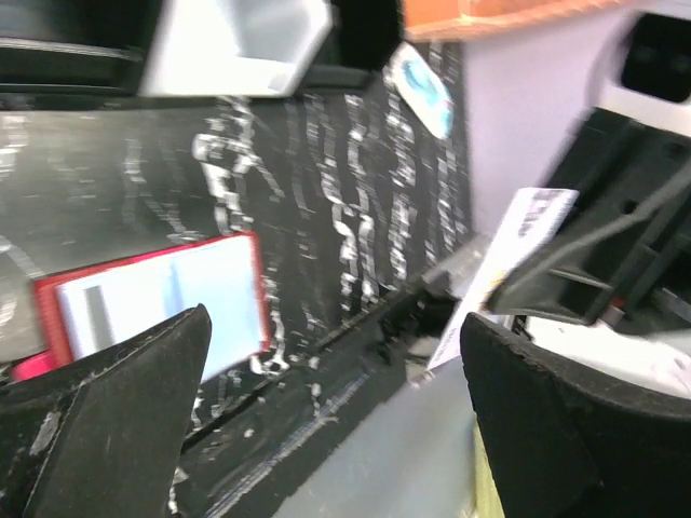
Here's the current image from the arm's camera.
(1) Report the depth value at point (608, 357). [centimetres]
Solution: about 45.6cm
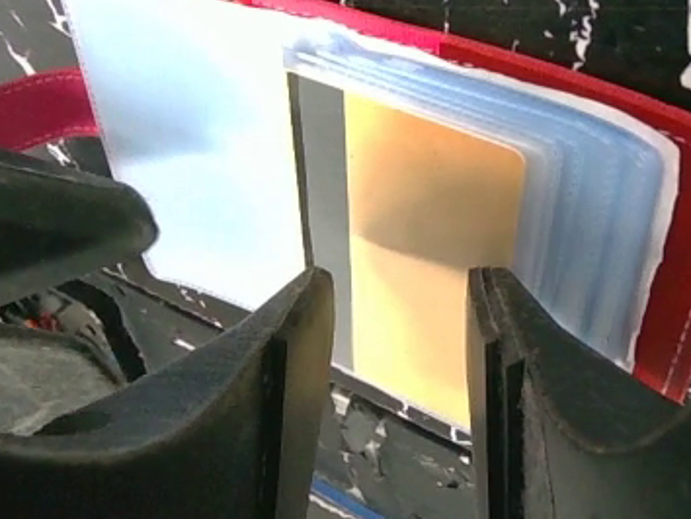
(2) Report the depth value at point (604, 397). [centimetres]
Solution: about 8.0cm
